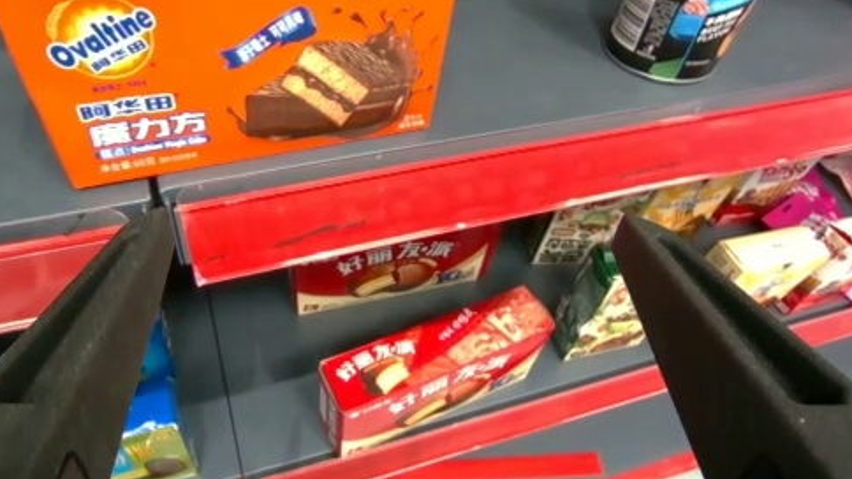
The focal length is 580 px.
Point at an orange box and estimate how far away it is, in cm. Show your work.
Position in the image: (219, 53)
Edges: (13, 60), (442, 60)
Span in the image = 442 - 13 = 429 px
Real span: about 18.1 cm
Depth = focal length * real span / span in the image = 580 * 18.1 / 429 = 24.5 cm
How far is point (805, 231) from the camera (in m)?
0.676
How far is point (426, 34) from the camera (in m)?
0.261
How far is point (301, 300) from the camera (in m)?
0.690
